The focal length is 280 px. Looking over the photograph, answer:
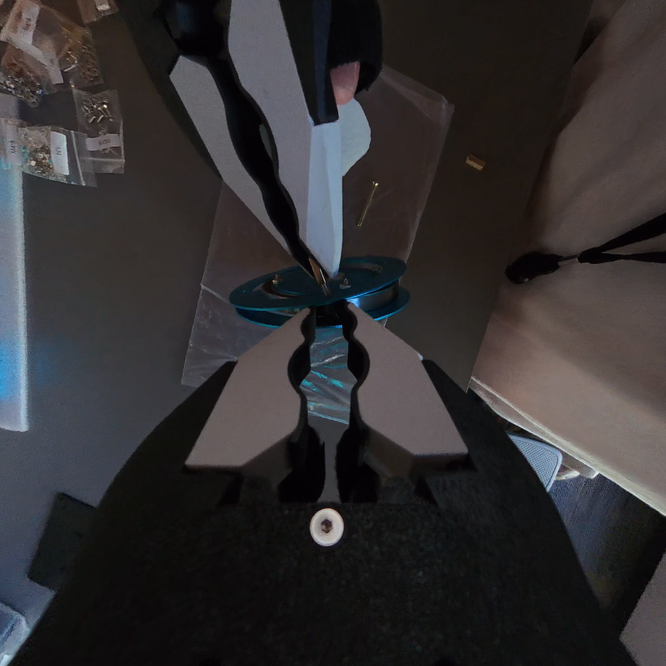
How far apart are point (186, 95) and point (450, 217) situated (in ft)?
0.68

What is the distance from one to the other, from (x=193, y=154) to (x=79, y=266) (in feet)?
0.49

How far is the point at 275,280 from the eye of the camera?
0.19m

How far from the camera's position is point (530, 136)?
228 millimetres

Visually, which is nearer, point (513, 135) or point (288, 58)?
point (288, 58)

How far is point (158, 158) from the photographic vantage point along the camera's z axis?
24.3 cm

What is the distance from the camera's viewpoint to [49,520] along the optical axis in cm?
31.6

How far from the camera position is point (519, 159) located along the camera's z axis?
0.23 m

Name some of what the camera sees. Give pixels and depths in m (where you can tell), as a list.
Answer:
- blue disc assembly (252, 293): 0.175 m
- clear plastic bag (223, 335)
- long brass pin (367, 203): 0.241 m
- brass standoff (475, 162): 0.230 m

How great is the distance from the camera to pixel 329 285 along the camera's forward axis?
15.8cm

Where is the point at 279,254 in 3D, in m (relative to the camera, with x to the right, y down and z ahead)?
(-0.049, -0.071, 0.254)

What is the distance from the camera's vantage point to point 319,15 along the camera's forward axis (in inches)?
3.11

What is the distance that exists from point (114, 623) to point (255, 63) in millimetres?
141

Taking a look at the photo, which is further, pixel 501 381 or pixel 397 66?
pixel 501 381

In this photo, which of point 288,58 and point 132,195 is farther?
point 132,195

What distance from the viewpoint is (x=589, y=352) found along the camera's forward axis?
197 millimetres

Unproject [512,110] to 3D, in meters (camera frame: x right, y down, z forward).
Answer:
(0.145, -0.179, 0.226)

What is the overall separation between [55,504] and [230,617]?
0.43 m
